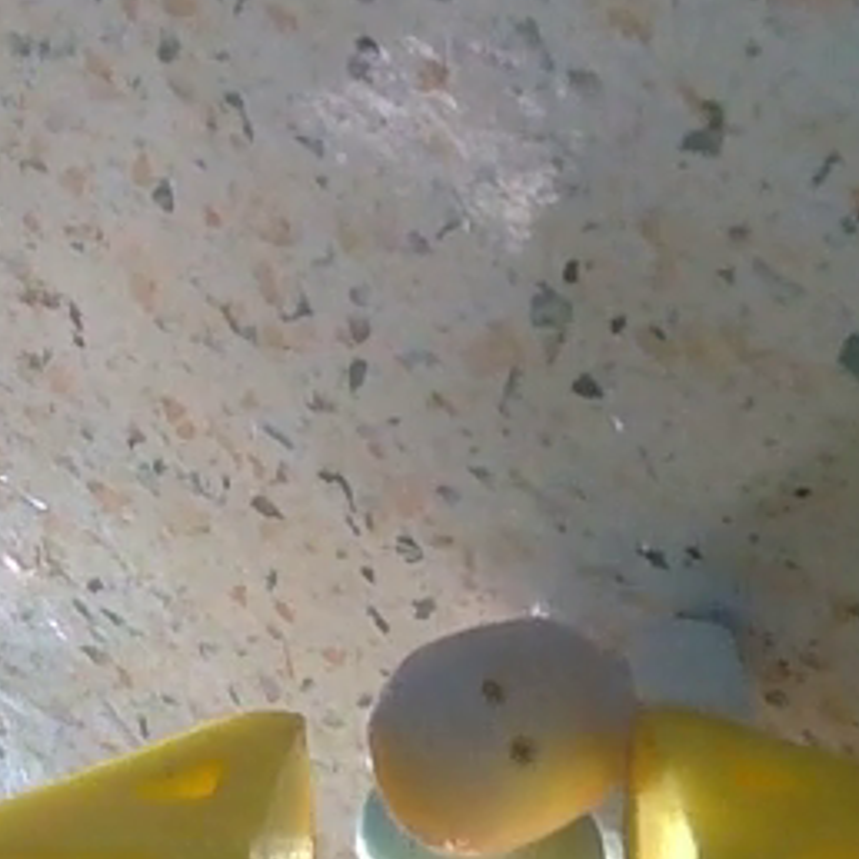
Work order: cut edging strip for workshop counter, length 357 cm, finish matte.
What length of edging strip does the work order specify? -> The work order specifies a length of 357 cm.
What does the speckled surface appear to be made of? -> It appears to be made of terrazzo or a similar speckled stone material.
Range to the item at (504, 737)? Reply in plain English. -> Somewhere near 88 mm.
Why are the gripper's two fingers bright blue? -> The gripper's fingers are not blue; they are yellow.
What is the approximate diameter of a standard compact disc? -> About 12 centimetres
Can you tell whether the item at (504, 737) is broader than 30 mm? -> no
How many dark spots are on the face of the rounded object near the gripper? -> Two dark spots
